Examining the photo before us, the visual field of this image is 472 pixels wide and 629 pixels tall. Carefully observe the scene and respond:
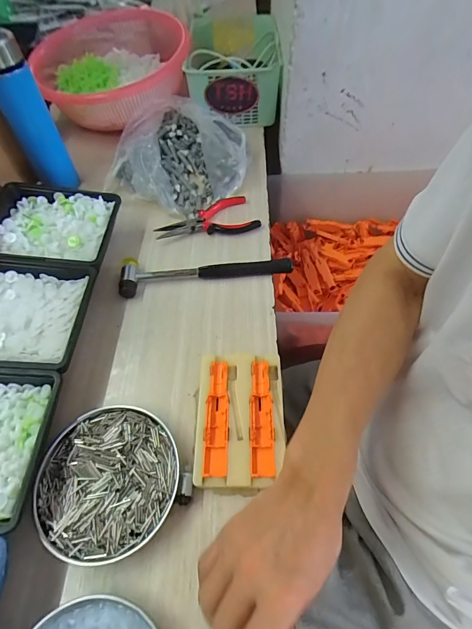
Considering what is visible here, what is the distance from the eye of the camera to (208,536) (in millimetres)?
322

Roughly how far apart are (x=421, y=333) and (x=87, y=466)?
14.18 inches

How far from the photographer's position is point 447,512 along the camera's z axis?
331mm

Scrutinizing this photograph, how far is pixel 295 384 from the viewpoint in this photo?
1.729ft

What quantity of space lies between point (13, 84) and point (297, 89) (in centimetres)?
44.1

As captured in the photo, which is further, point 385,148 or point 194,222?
point 385,148

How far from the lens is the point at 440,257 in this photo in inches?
11.41

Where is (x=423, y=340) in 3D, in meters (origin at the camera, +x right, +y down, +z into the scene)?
(0.190, 0.026, 0.356)

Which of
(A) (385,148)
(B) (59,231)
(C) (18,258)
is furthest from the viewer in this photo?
(A) (385,148)

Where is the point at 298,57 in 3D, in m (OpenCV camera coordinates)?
(0.102, -0.417, 0.568)

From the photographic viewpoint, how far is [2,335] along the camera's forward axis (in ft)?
1.308

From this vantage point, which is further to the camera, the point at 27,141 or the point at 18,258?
the point at 27,141

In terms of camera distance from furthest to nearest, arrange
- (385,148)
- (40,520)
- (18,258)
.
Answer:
(385,148) > (18,258) > (40,520)

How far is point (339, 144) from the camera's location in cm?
68.7

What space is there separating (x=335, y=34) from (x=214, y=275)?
423 millimetres

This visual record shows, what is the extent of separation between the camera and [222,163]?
23.77 inches

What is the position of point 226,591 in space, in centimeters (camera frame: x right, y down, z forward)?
(-0.7, 19.6, 24.8)

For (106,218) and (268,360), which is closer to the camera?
(268,360)

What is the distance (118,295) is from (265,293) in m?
0.202

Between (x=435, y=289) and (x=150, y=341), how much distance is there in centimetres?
31.5

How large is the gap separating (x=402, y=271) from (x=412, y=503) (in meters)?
0.233

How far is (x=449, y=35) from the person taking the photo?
547 millimetres

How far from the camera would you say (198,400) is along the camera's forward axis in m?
0.382
